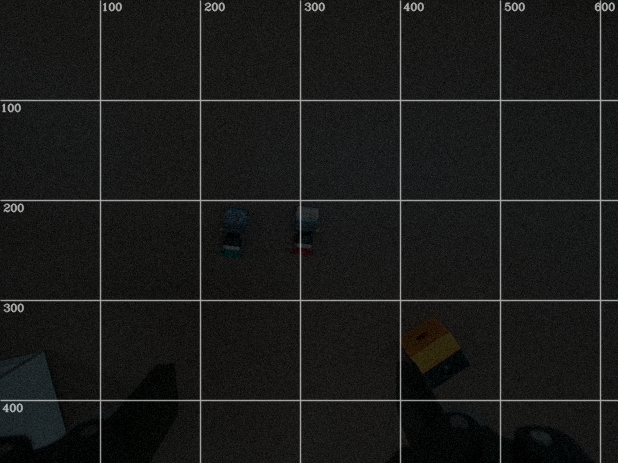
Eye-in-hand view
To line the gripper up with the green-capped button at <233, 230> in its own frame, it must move 1.6 cm up.
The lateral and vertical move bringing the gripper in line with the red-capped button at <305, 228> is 0.6 cm to the right and 1.8 cm up.
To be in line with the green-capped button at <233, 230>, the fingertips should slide 10.6 cm to the left.
